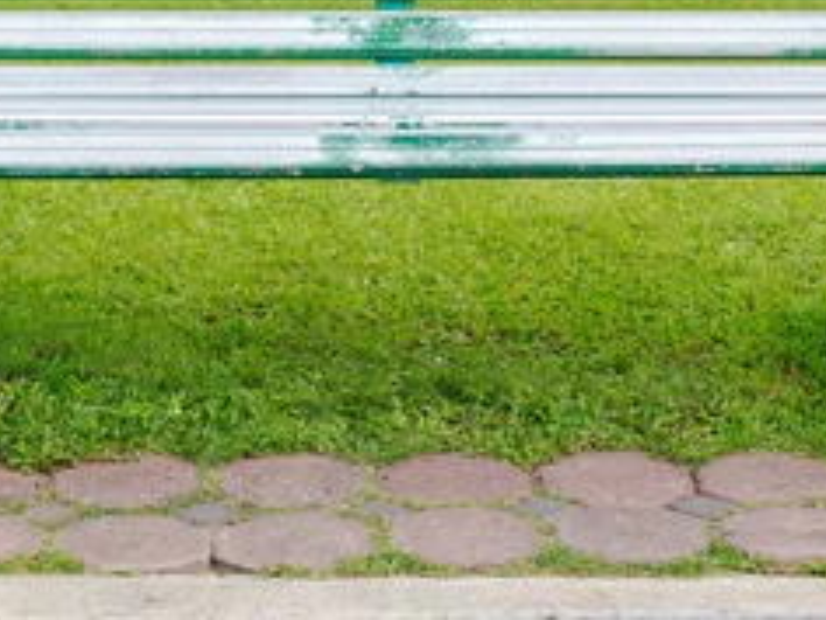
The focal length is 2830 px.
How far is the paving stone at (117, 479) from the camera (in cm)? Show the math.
Endpoints: (54, 492), (200, 477)
Real span ≈ 26.0 cm
Apparent span = √((200 − 54)² + (492 − 477)²) = 147 px
Depth = focal length × real span / apparent span = 2830 × 26.0 / 147 = 500.5 cm
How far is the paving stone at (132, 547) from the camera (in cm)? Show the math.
Endpoints: (54, 543), (210, 543)
Real span ≈ 26.0 cm
Apparent span = 210 − 54 = 156 px
Depth = focal length × real span / apparent span = 2830 × 26.0 / 156 = 471.7 cm
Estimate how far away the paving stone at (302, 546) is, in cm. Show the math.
Endpoints: (213, 543), (372, 541)
Real span ≈ 26.6 cm
Apparent span = √((372 − 213)² + (543 − 541)²) = 159 px
Depth = focal length × real span / apparent span = 2830 × 26.6 / 159 = 473.4 cm
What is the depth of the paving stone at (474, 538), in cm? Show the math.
Endpoints: (390, 538), (541, 538)
Real span ≈ 25.4 cm
Apparent span = 541 − 390 = 151 px
Depth = focal length × real span / apparent span = 2830 × 25.4 / 151 = 476.0 cm
